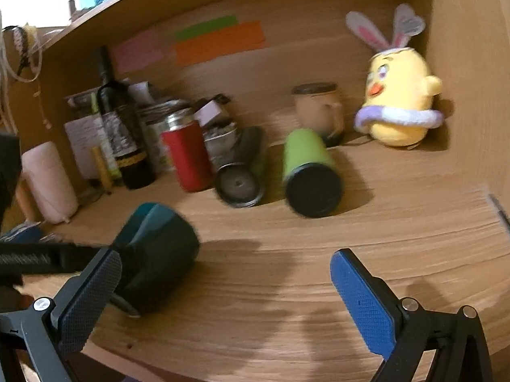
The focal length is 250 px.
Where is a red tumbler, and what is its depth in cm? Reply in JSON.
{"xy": [186, 155], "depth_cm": 37.7}
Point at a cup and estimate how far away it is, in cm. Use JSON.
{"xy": [159, 257], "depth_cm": 18.7}
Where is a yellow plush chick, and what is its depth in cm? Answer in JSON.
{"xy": [398, 99], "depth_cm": 30.3}
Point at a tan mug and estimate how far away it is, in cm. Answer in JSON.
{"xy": [317, 107], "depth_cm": 40.8}
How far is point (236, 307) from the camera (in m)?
0.180
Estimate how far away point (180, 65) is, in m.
0.542
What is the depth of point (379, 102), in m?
0.335
